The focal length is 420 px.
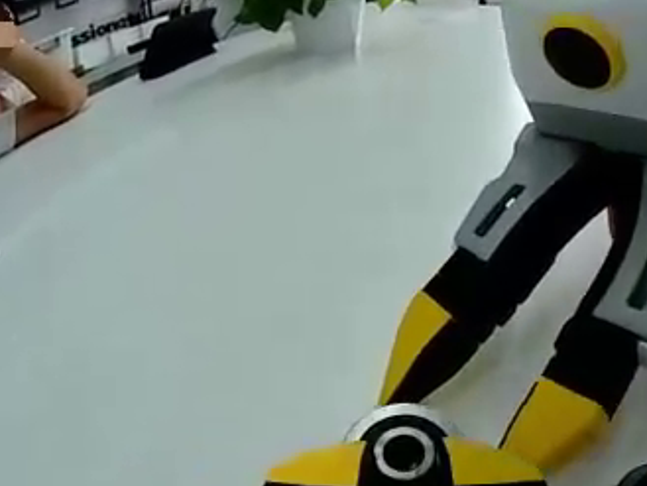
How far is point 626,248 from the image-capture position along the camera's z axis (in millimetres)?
102

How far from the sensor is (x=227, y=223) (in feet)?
0.93

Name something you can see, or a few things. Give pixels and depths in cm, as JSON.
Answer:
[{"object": "small metal wheel", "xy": [400, 455], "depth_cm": 12.1}]

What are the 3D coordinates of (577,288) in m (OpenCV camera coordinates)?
(0.127, 0.023, 0.183)

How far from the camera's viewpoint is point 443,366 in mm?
143

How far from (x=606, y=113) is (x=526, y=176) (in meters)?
0.05

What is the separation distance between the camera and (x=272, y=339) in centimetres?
19.4

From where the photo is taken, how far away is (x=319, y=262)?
23.4 centimetres

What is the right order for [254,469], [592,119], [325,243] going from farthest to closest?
1. [325,243]
2. [254,469]
3. [592,119]

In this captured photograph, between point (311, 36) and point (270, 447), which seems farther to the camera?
point (311, 36)

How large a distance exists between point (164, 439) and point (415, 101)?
406mm

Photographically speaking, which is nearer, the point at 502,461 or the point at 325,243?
the point at 502,461

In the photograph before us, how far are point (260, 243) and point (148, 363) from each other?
0.333ft

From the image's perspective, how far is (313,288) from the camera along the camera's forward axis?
21.7cm

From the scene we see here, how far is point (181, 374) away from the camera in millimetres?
184

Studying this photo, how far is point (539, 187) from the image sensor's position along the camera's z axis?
138 millimetres

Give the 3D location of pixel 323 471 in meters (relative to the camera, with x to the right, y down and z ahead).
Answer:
(-0.002, 0.055, 0.091)

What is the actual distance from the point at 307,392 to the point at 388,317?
2.10 inches
